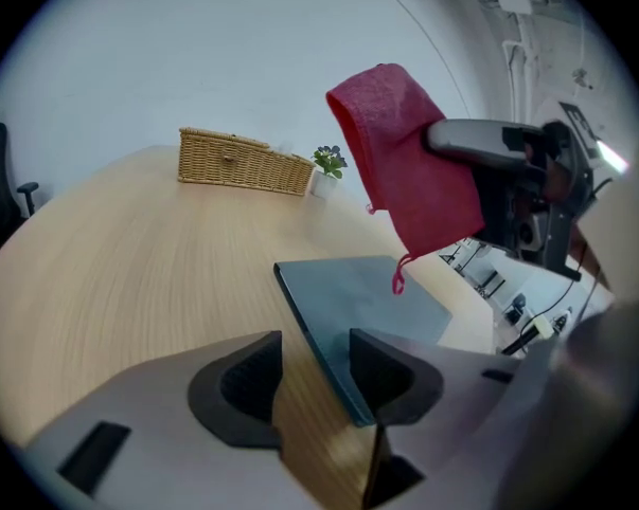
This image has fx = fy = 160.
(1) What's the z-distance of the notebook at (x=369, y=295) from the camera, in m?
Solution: 0.181 m
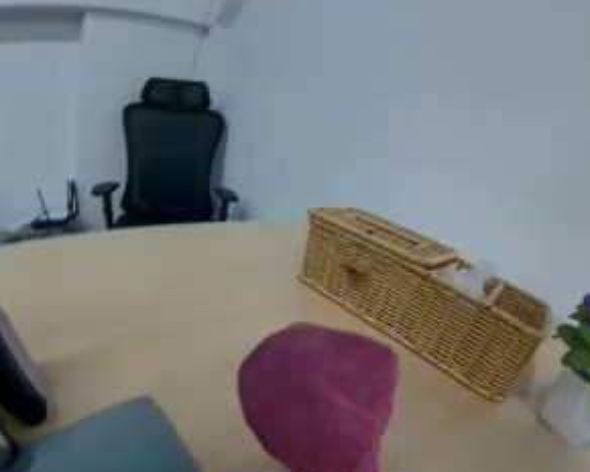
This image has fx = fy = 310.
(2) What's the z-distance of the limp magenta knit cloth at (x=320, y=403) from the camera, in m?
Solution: 0.097 m
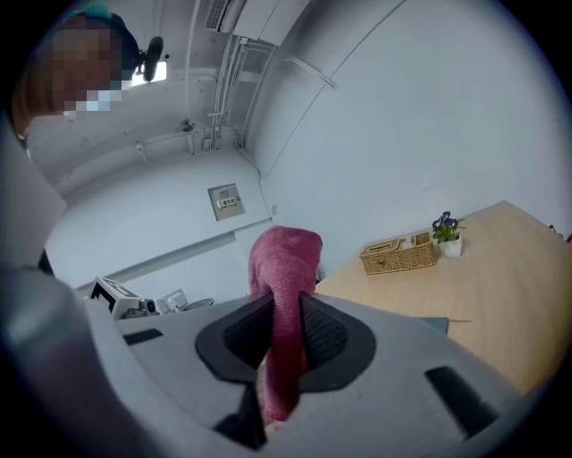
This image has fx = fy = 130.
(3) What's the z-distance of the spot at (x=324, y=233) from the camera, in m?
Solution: 1.562 m
